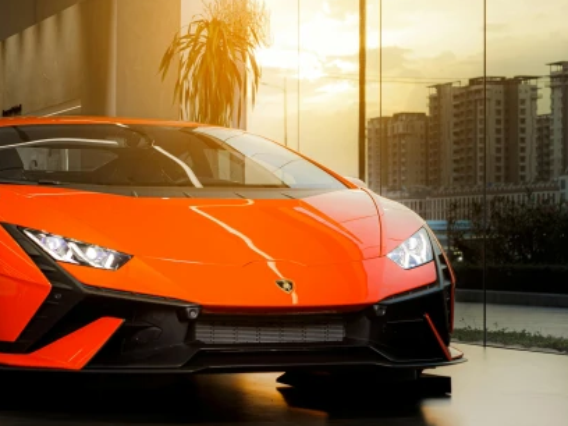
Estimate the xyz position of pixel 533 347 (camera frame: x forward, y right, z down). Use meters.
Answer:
(7.80, 1.41, 0.76)

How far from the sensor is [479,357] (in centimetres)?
696

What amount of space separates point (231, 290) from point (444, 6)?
4983 millimetres

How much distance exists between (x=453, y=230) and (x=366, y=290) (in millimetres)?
4543

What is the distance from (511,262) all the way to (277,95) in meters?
3.27

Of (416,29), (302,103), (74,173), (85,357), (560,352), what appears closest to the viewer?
(85,357)

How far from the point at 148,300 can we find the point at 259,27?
6784mm

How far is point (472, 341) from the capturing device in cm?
834

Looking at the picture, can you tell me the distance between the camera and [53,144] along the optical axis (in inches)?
194

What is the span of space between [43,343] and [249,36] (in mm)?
6710

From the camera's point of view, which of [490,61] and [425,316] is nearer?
[425,316]

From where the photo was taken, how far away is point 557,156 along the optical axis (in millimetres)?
7735

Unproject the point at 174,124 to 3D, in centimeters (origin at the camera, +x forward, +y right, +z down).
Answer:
(541, -43, -35)

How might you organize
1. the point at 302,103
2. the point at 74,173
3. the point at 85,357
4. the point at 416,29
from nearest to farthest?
1. the point at 85,357
2. the point at 74,173
3. the point at 416,29
4. the point at 302,103

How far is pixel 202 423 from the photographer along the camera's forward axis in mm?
4100

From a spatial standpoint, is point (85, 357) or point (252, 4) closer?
point (85, 357)

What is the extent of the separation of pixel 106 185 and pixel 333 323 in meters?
0.98

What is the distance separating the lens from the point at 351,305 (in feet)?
13.6

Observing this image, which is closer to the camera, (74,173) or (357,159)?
(74,173)

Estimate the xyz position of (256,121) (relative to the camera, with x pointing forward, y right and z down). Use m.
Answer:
(11.09, -0.22, -0.74)

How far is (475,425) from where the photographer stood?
4.16m

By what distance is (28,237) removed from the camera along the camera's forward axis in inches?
161

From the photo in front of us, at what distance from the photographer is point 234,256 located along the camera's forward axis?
13.6ft
